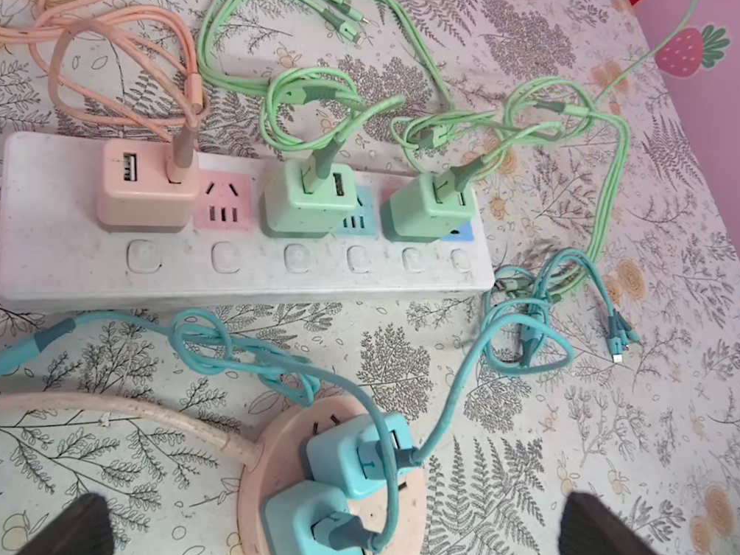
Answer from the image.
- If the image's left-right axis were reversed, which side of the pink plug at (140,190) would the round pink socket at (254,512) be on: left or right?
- left
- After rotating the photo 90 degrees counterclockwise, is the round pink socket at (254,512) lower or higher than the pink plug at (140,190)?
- higher
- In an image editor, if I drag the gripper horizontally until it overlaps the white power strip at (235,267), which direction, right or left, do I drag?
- left
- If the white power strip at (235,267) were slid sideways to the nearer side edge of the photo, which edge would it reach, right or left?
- left
